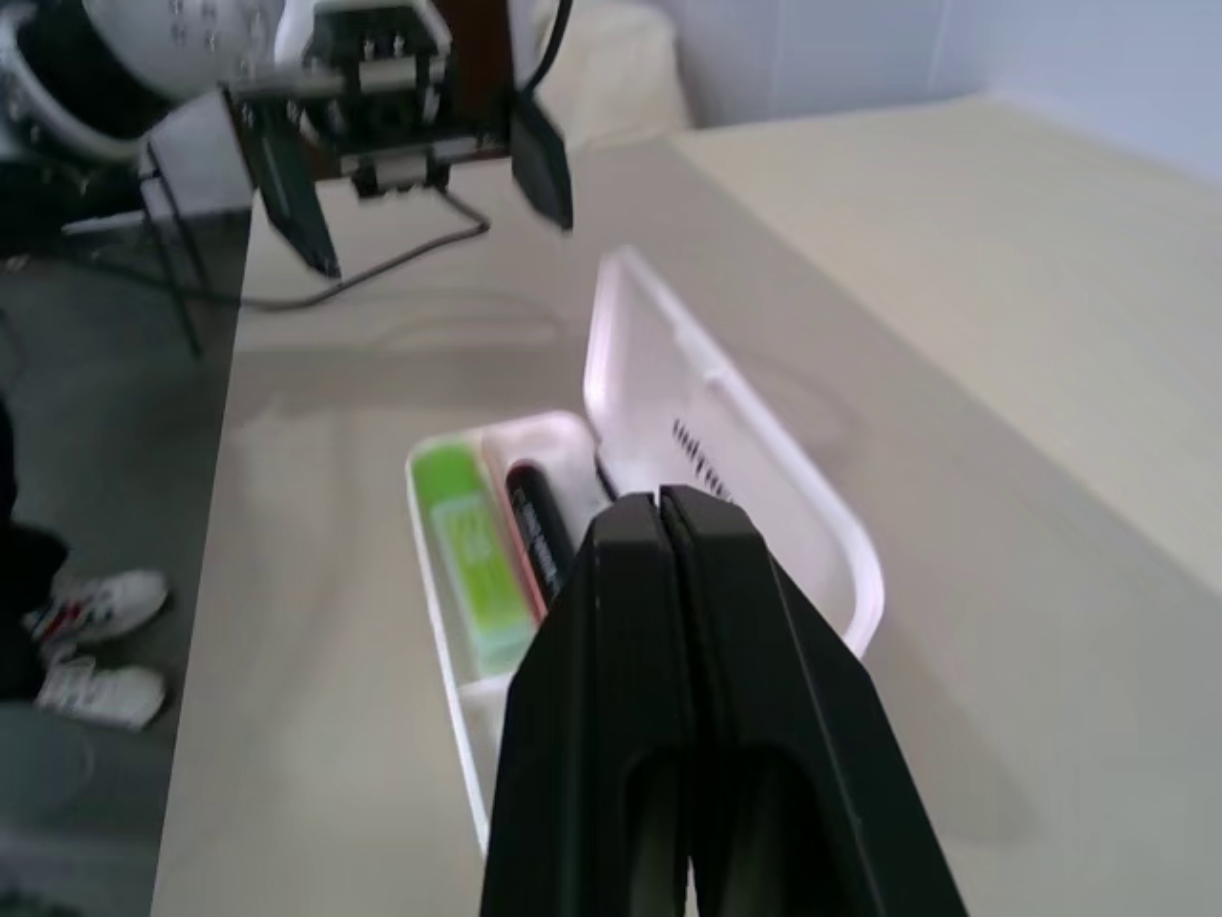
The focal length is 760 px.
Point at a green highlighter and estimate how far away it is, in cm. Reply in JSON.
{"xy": [499, 619], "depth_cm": 27.2}
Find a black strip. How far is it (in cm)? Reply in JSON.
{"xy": [69, 58], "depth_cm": 30.7}
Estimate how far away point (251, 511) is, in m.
0.340
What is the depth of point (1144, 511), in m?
0.339
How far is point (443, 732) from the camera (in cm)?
25.3
